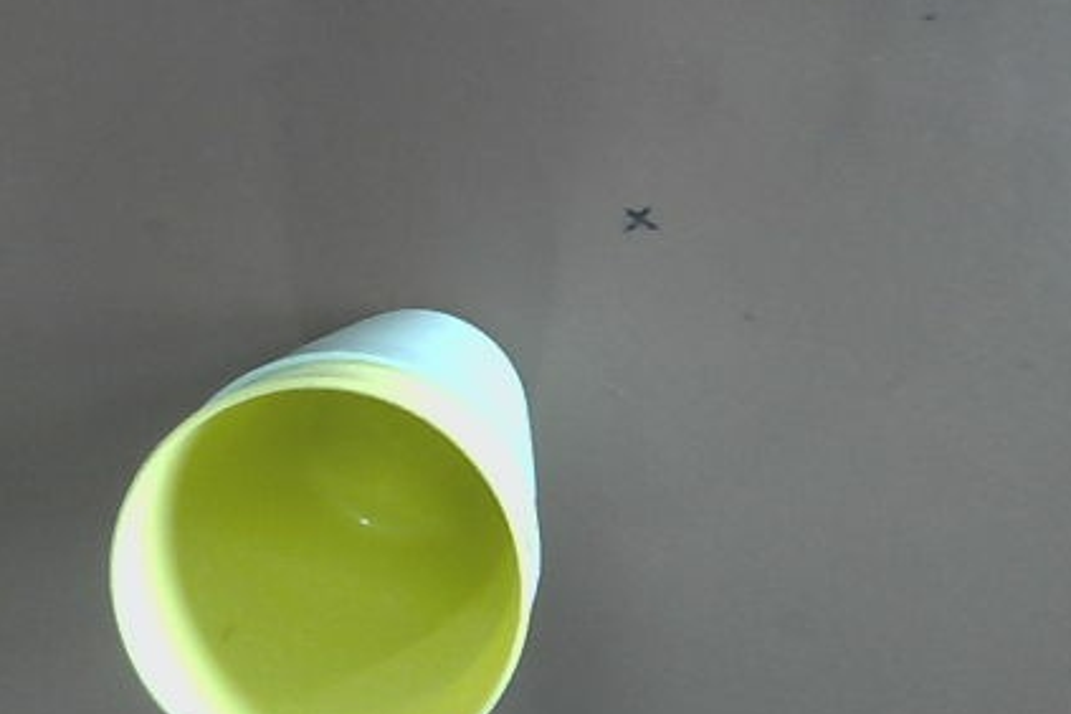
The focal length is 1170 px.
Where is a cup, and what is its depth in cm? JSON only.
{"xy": [327, 538], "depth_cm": 28.6}
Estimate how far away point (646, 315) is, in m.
0.300
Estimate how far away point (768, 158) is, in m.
0.292
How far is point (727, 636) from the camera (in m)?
0.312
